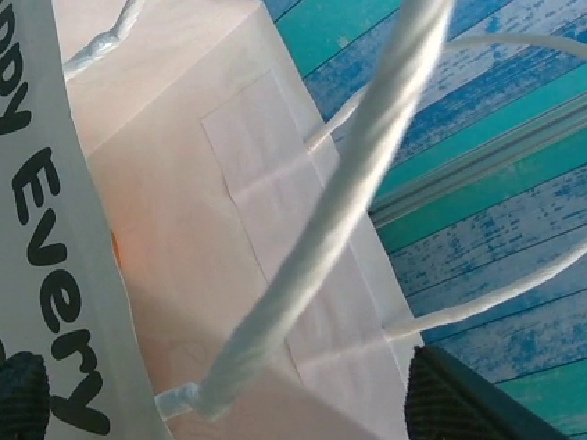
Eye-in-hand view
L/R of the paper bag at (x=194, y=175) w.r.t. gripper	left
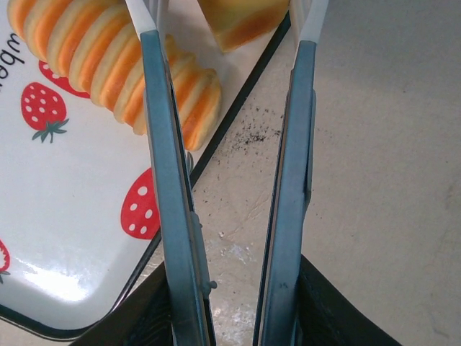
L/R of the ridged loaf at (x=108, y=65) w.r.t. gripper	left
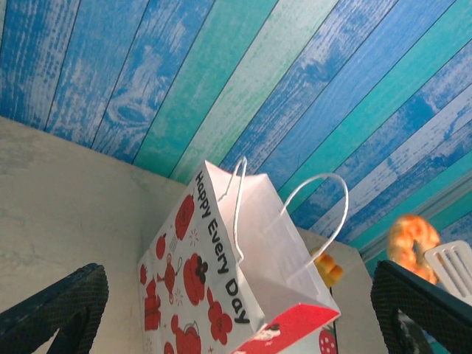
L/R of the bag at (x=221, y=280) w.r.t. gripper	left
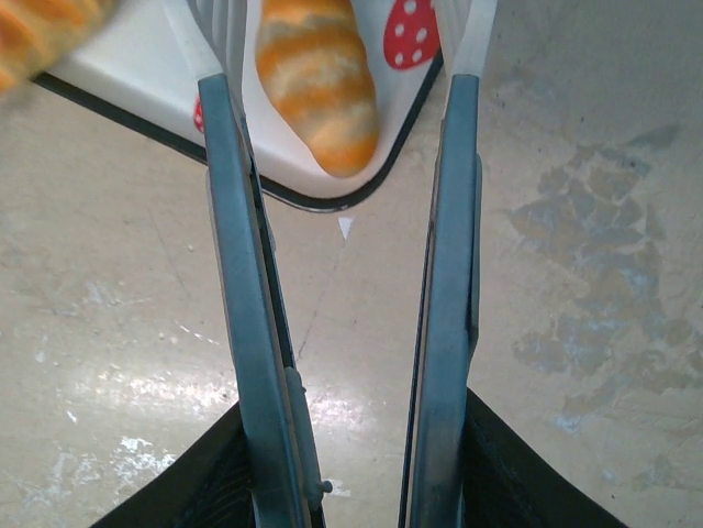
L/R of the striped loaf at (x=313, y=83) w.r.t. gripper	left
